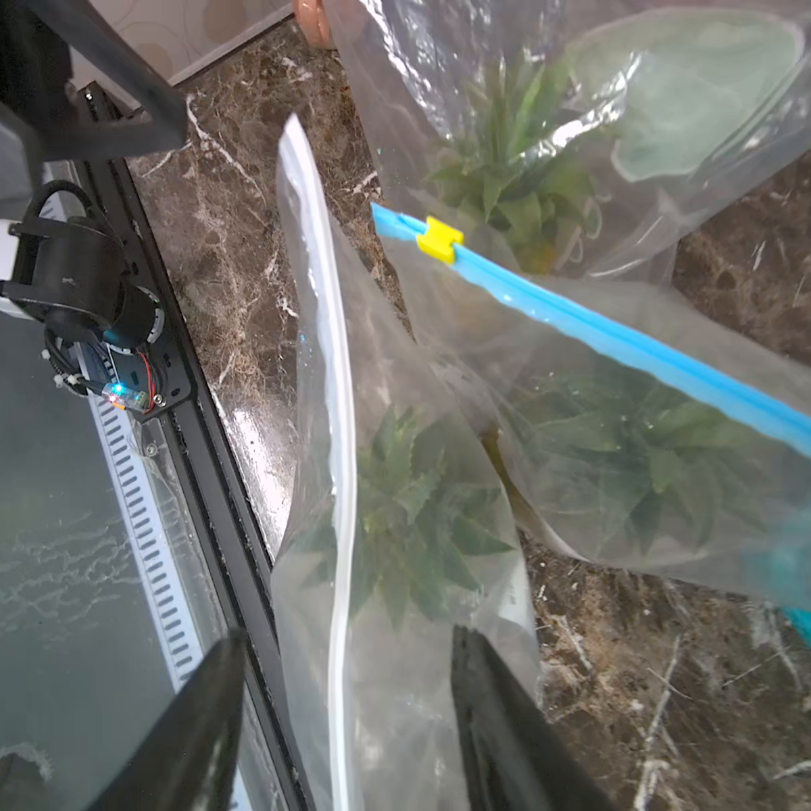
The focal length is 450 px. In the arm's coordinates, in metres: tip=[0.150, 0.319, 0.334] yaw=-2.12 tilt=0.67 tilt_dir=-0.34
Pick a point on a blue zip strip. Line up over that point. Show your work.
Blue zip strip: at (618, 342)
Where the gripper would land: (409, 535)
Offset right in the image ≈ 0.075 m
Offset up in the image ≈ 0.075 m
Image right, in the arm's axes = (cos(yaw), sin(yaw)) = (cos(-2.12), sin(-2.12)) = (-0.522, -0.853)
Image up, in the arm's axes = (-sin(yaw), cos(yaw)) = (0.853, -0.522)
Move = offset right × image right + offset up × image up = 0.075 × (-0.522, -0.853) + 0.075 × (0.853, -0.522) = (0.025, -0.103) m
Goal = tip + move = (0.150, 0.319) + (0.025, -0.103) = (0.175, 0.216) m
Length of the move = √(0.025² + (-0.103)²) = 0.106 m
Lined up to begin with (within 0.02 m)? 0.106 ≥ 0.02, so no
